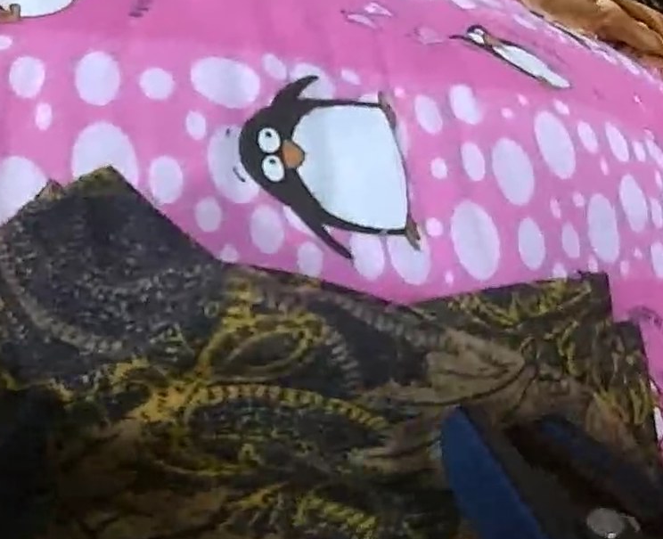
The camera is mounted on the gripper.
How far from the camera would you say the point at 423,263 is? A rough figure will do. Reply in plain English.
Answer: Looking through the camera, the point at 423,263 is about 6 in away.
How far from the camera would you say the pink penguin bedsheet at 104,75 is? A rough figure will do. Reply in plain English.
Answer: Looking through the camera, the pink penguin bedsheet at 104,75 is about 5 in away.
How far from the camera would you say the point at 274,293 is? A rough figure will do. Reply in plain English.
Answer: Looking through the camera, the point at 274,293 is about 4 in away.
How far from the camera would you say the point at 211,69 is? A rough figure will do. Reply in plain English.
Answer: Looking through the camera, the point at 211,69 is about 5 in away.
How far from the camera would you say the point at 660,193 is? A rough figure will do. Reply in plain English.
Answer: Looking through the camera, the point at 660,193 is about 8 in away.
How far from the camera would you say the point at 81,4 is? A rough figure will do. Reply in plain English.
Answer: Looking through the camera, the point at 81,4 is about 5 in away.
